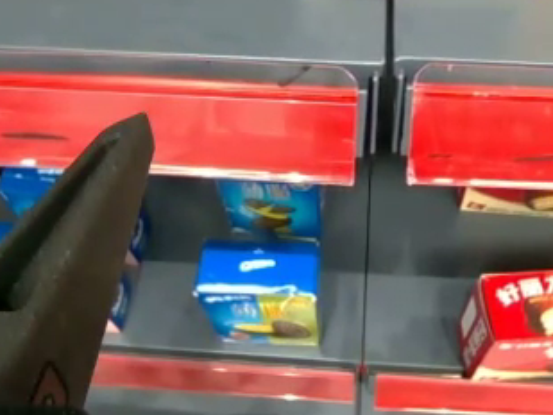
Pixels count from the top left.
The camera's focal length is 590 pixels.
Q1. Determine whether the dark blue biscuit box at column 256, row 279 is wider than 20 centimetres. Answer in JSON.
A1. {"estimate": false}

